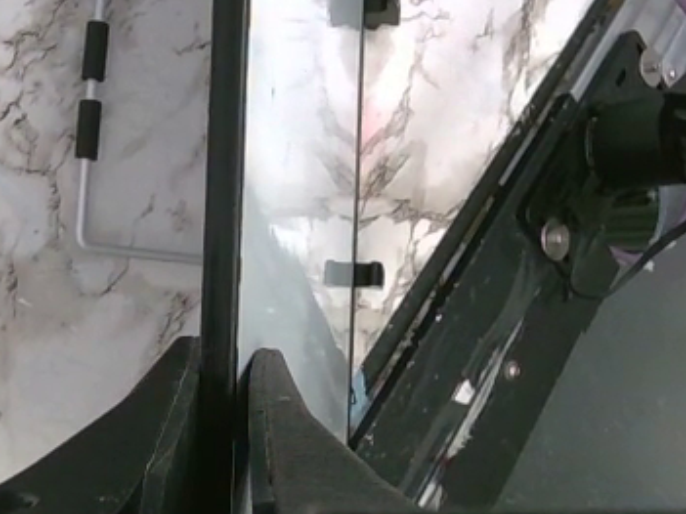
The z-distance from the camera to pixel (100, 153) is 13.6 inches.
The estimated distance from pixel (405, 34) to pixel (208, 505) is 15.8 inches.
Of pixel (208, 505) and pixel (280, 198), the more remote from the camera is pixel (280, 198).
Pixel (458, 94) and pixel (573, 30) sit about 5.4 inches from each other.
